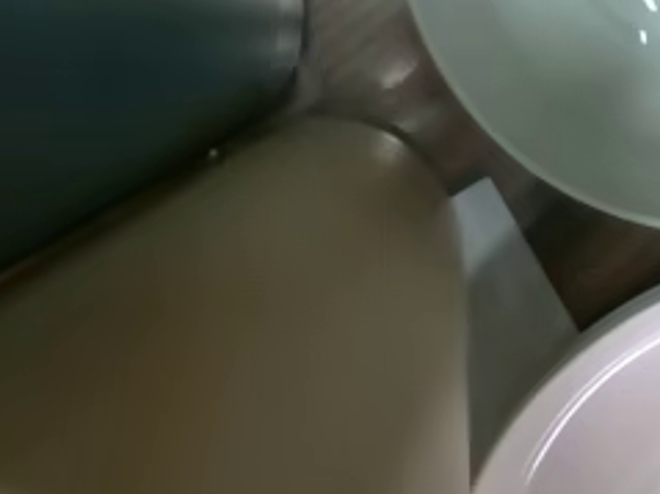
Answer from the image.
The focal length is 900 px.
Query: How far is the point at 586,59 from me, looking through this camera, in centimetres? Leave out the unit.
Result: 19.3
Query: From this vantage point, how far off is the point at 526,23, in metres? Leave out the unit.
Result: 0.190
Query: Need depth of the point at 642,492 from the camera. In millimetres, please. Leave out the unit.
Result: 218
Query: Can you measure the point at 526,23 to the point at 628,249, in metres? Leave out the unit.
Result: 0.069
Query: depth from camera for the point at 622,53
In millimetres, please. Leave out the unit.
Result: 193
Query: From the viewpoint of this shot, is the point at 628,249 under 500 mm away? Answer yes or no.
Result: yes
